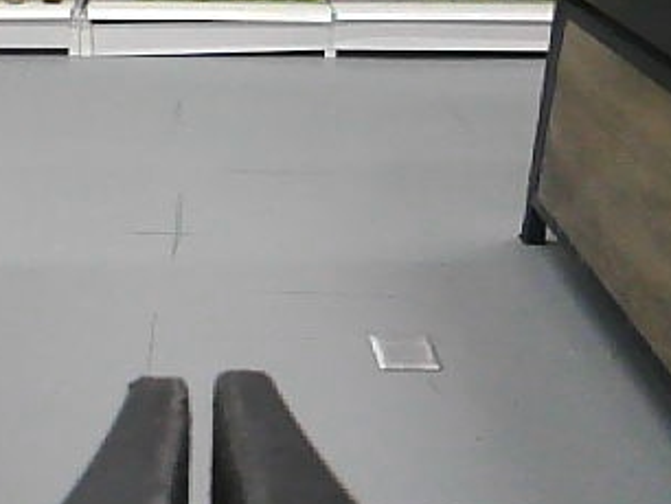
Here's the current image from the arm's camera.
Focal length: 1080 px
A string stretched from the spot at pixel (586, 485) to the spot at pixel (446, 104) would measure 194.8 cm.
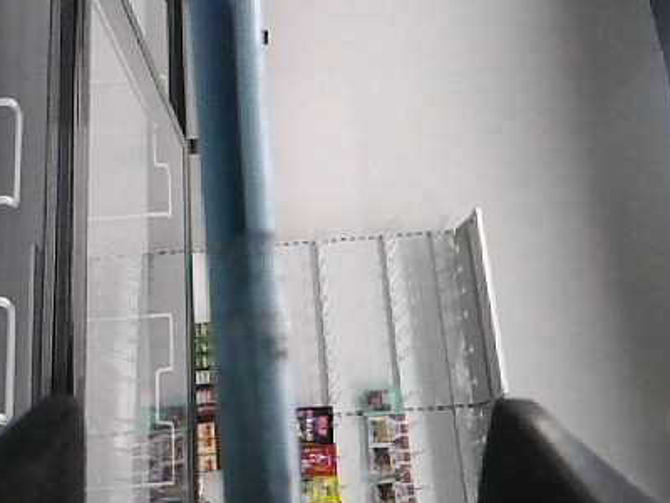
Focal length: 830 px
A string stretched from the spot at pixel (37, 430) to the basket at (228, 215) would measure 3.7 cm.
